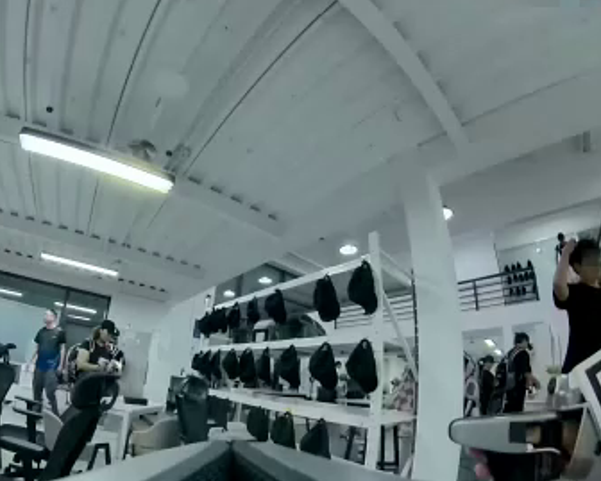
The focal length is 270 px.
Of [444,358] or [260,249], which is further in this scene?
[260,249]

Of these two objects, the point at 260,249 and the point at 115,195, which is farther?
the point at 260,249

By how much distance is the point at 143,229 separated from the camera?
311.8 cm

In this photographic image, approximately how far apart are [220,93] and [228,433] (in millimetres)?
2495

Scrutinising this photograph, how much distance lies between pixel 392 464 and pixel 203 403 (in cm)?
237.2

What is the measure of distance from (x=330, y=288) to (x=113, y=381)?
1.25 m

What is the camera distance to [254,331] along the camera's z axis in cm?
225.3

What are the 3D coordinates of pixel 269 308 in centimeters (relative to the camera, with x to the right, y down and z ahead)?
(-20.7, 46.8, 183.7)

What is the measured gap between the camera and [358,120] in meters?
2.01

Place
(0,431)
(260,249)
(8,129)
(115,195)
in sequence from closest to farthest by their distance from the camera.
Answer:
(0,431), (8,129), (115,195), (260,249)

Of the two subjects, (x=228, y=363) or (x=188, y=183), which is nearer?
(x=228, y=363)

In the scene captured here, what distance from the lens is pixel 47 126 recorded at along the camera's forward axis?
1.58 meters

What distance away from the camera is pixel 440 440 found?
48.50 inches

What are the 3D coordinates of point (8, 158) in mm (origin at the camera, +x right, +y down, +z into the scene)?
(-2654, -1022, 1683)

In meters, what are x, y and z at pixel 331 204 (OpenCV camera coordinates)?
(0.302, -0.344, 2.727)

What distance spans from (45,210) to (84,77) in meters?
2.13

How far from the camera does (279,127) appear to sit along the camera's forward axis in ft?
6.70

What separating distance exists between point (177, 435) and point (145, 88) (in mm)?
2575

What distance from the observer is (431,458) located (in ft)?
3.93

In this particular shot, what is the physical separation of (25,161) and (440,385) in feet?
12.47

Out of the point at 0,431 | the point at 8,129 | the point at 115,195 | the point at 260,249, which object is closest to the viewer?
the point at 0,431

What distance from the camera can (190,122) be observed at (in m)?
1.90

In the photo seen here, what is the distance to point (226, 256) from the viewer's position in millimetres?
3873
